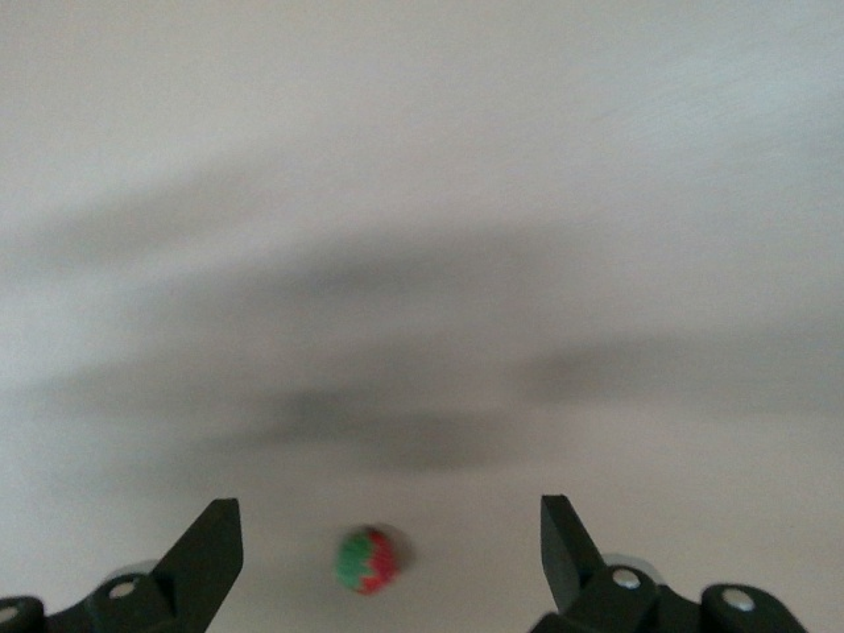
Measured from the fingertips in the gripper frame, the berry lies 19 mm left, 83 mm down and 101 mm forward.
